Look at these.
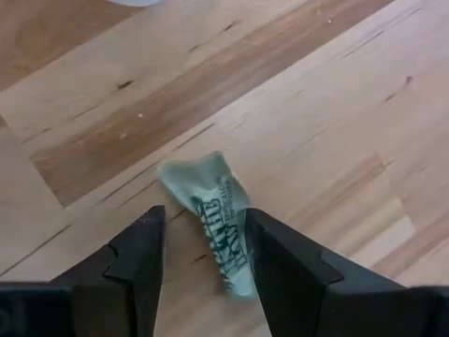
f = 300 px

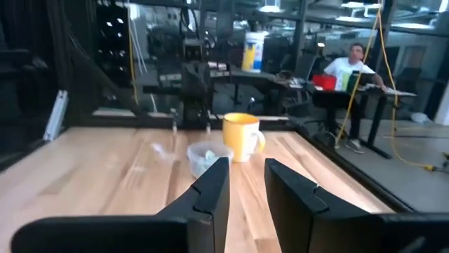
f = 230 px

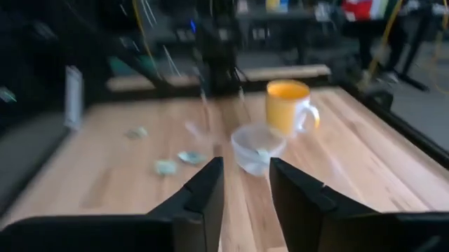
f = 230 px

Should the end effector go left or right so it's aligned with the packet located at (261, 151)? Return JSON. {"result": "right"}
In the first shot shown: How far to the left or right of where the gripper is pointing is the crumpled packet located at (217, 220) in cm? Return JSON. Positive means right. {"right_cm": 0.3}
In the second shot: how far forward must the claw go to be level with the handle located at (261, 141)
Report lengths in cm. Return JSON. {"result_cm": 36.6}
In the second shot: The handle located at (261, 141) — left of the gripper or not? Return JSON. {"result": false}
